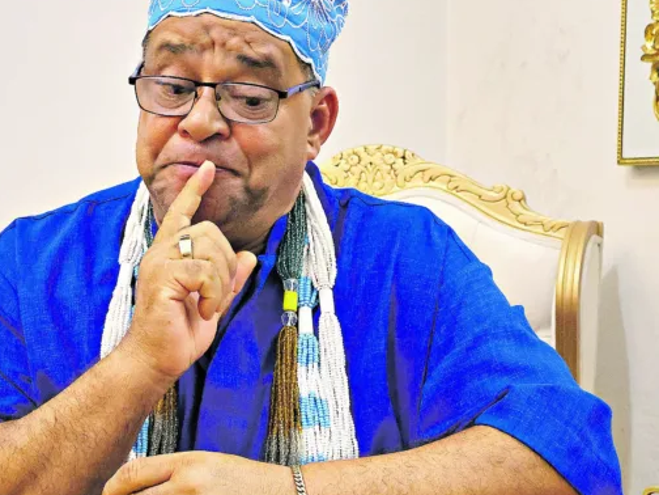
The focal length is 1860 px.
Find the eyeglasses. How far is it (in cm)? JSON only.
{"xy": [225, 96], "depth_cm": 159.6}
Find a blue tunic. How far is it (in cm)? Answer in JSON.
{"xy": [224, 401], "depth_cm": 164.4}
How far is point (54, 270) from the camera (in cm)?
171.6
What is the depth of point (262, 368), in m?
1.66
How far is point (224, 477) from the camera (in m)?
1.44
